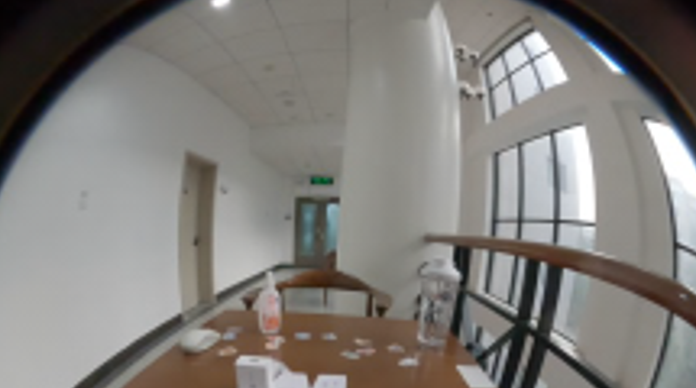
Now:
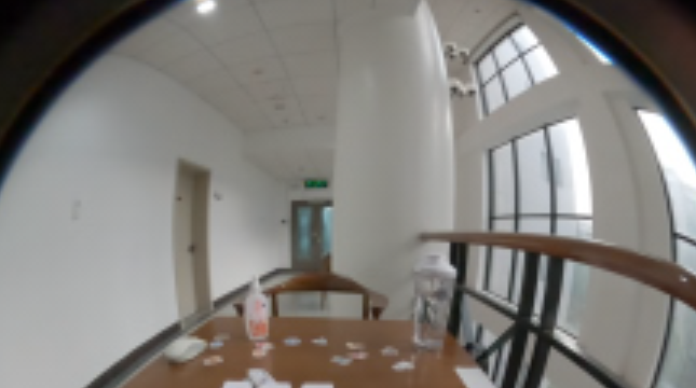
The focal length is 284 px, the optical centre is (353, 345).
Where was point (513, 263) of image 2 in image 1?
[514, 268]
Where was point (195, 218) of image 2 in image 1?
[201, 211]
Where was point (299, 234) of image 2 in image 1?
[302, 230]
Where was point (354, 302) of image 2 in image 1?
[357, 300]
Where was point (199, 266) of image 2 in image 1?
[202, 259]
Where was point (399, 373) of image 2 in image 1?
[404, 369]
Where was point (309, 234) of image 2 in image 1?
[312, 230]
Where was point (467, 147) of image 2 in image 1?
[473, 149]
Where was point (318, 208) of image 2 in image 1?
[323, 205]
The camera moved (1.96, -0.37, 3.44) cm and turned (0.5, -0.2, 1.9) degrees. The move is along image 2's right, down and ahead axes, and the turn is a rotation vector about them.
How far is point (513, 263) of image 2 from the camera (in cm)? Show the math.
Match in image 1: (514, 268)
Lens distortion: too large to triangulate
Depth ≈ 483.6 cm
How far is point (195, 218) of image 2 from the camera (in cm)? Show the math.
Match in image 1: (201, 211)
Lens distortion: too large to triangulate
Depth ≈ 307.2 cm
